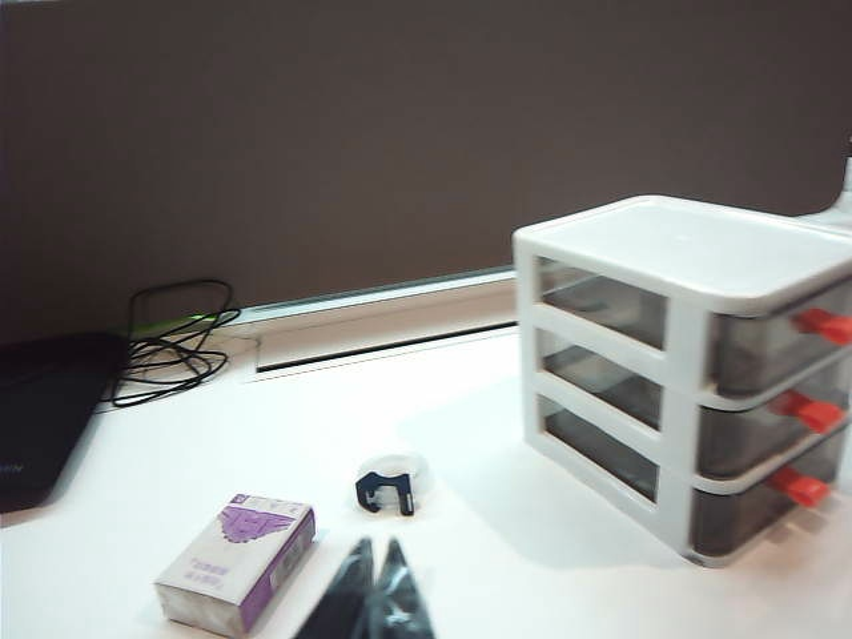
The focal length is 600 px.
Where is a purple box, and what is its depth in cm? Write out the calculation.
Location: (236, 565)
Edge pixels: (199, 534), (279, 591)
Apparent size = √((279 - 199)² + (591 - 534)²) = 98 px
Actual size ≈ 5.5 cm
Depth = focal length · actual size / apparent size = 600 · 5.5 / 98 = 33.7 cm
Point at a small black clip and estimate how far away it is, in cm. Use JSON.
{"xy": [385, 491], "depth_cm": 38.5}
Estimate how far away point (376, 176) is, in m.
0.649
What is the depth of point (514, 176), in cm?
68.6
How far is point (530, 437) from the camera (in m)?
0.433
